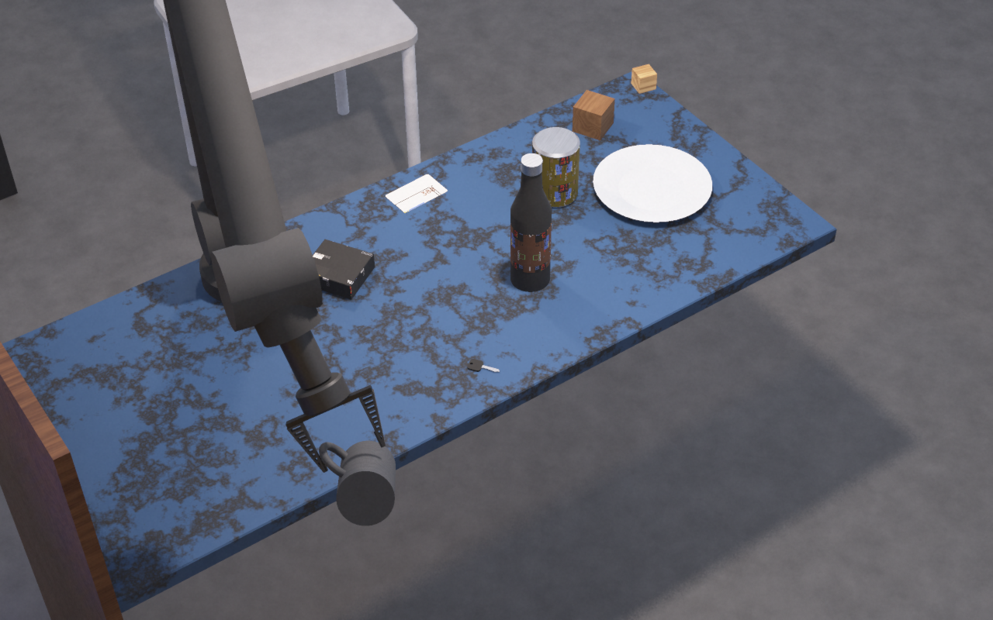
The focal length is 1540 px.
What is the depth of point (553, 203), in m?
2.43
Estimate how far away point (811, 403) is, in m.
3.04
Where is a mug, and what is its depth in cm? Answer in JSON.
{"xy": [363, 480], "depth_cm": 179.2}
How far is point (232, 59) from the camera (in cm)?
187.7
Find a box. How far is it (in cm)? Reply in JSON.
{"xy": [342, 268], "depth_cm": 230.0}
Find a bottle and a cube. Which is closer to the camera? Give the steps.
Bottle: pixel (531, 229), depth ≈ 221.5 cm
Cube: pixel (593, 115), depth ≈ 252.7 cm
Comparison: 221.5 < 252.7
Closer to the camera: bottle
